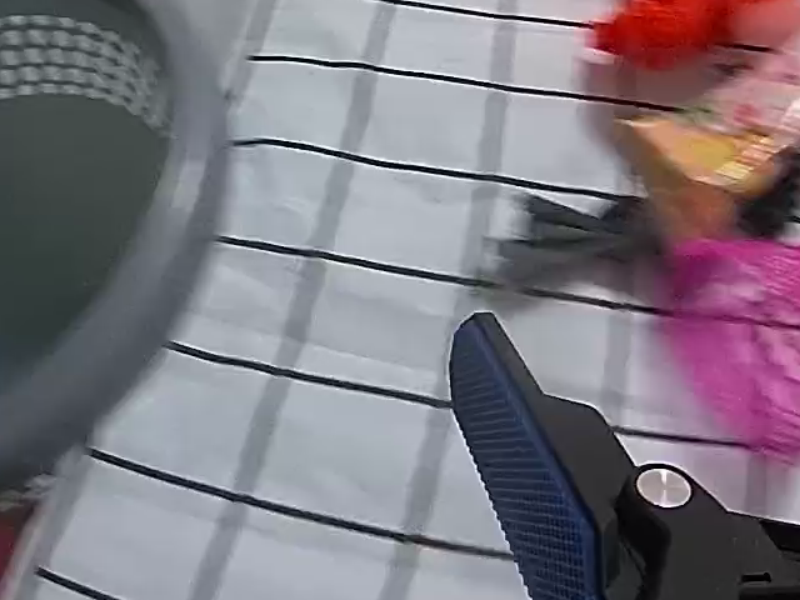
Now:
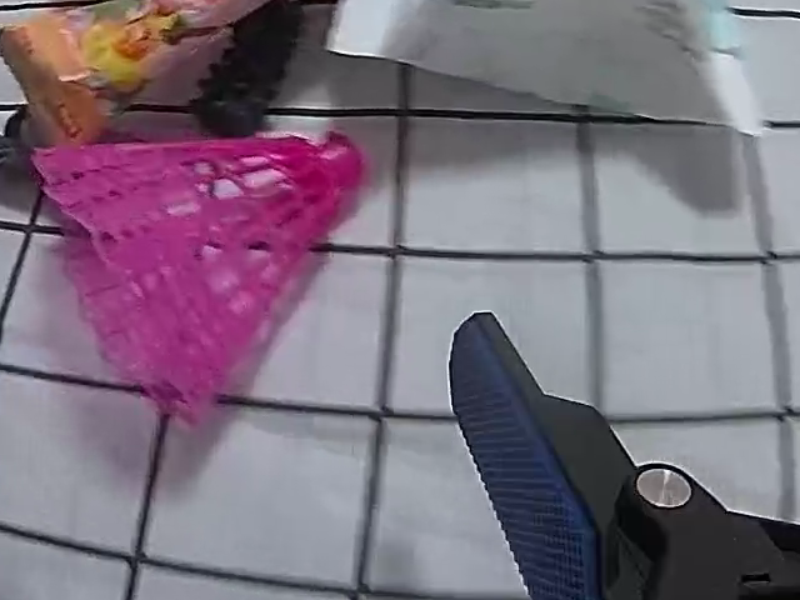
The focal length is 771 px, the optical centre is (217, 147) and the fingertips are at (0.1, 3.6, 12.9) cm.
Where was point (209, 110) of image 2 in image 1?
[758, 214]
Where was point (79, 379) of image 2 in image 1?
[692, 438]
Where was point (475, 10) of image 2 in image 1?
out of view
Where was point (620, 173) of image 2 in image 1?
out of view
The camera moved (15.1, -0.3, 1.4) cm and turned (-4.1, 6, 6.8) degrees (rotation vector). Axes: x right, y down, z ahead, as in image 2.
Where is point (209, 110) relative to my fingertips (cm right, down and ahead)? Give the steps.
In image 1: (758, 214)
Lens distortion: too large to triangulate
Depth by eye ~ 19.8 cm
Right of the camera = (x - centre x) * depth / focal length = (209 - 217) * 19.8 / 771 = -0.2 cm
Down from the camera = (y - centre y) * depth / focal length = (110 - 147) * 19.8 / 771 = -1.0 cm
Offset = (right, down, depth) - fingertips = (-0.2, -1.0, 19.8) - (0.1, 3.6, 12.9) = (-0.3, -4.6, 6.9) cm
Between the fingers? no
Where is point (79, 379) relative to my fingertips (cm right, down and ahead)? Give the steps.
In image 1: (692, 438)
Lens distortion: too large to triangulate
Depth by eye ~ 17.4 cm
Right of the camera ~ -3.3 cm
Down from the camera ~ 5.5 cm
Offset = (right, down, depth) - fingertips = (-3.3, 5.5, 17.4) - (0.1, 3.6, 12.9) = (-3.4, 1.9, 4.5) cm
Between the fingers? no
